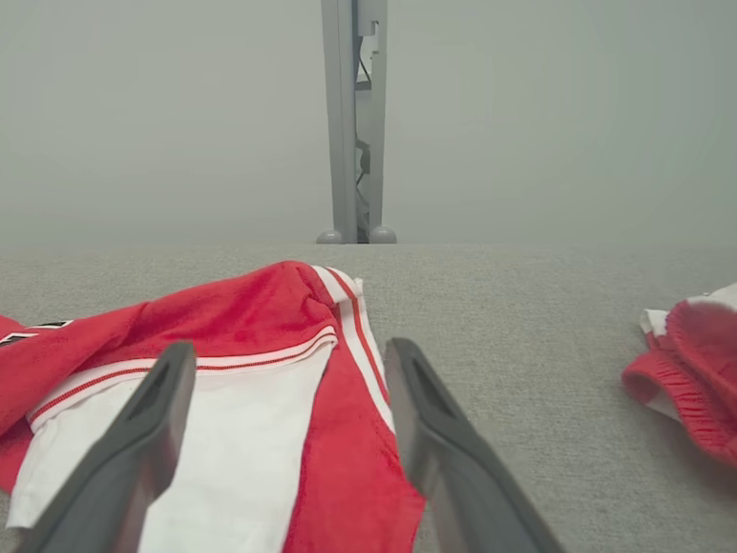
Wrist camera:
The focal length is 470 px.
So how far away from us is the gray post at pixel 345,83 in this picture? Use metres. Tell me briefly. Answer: It's roughly 0.622 meters from the lens.
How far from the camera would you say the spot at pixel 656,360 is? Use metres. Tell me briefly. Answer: The depth is 0.236 meters.
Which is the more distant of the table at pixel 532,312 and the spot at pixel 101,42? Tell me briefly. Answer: The spot at pixel 101,42 is further away.
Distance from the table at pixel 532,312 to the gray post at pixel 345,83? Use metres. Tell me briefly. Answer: 0.430 meters or so.
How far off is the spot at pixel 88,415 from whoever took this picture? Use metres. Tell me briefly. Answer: Roughly 0.185 meters.
